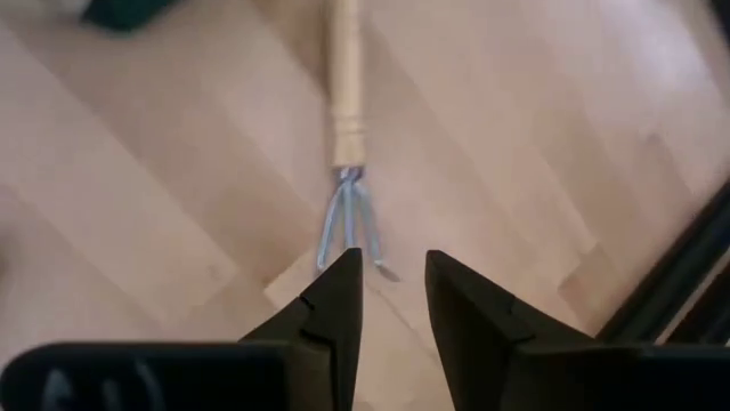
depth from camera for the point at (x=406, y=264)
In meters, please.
0.219
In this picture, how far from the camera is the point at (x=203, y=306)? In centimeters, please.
18.7
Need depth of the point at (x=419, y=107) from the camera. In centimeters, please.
21.8
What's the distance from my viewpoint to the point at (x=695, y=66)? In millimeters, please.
284
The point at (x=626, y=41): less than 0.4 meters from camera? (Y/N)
Y
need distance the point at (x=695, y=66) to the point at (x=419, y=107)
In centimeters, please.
23.8
